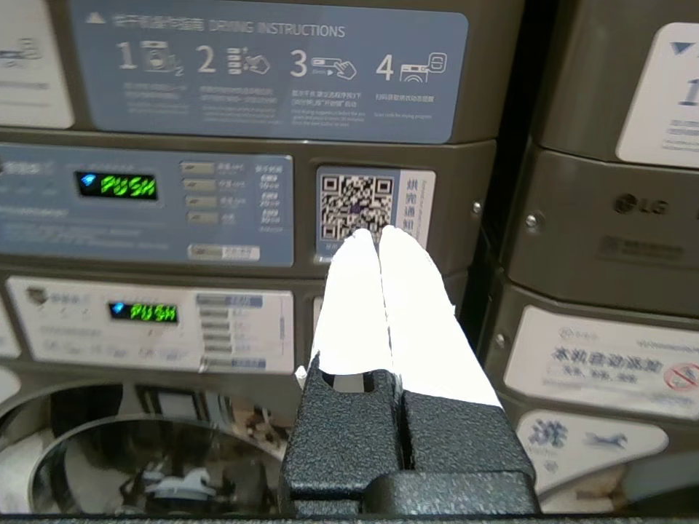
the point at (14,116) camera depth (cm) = 36.2
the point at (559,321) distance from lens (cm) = 44.7
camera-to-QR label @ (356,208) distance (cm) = 41.0
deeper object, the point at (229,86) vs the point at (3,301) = point at (3,301)
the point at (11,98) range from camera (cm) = 35.6
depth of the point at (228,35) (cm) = 33.5
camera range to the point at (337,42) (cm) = 34.0
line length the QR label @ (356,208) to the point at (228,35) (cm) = 16.6
